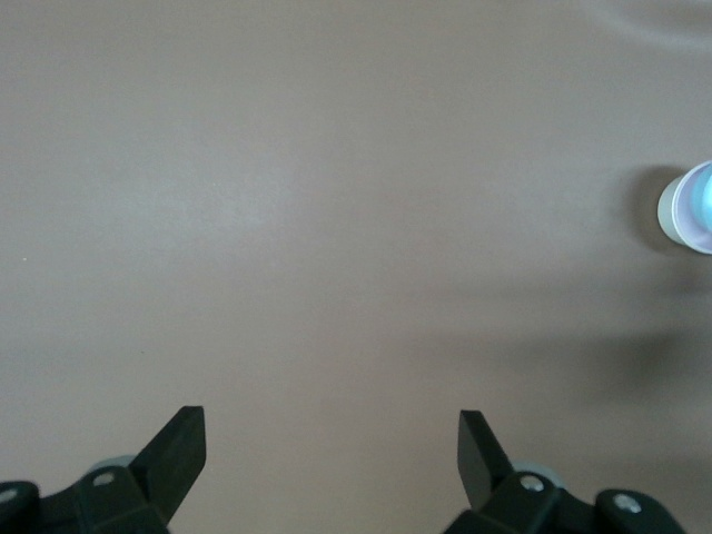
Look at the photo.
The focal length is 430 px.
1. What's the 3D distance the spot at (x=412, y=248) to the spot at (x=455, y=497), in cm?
Around 36.0 centimetres.
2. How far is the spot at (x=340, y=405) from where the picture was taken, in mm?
Around 604 millimetres.
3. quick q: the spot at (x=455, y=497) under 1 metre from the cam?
Yes.
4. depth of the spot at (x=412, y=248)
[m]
Around 0.593 metres.
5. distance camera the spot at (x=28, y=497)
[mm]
Around 98 millimetres.
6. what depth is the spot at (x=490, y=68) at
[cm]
Around 58.0 centimetres.
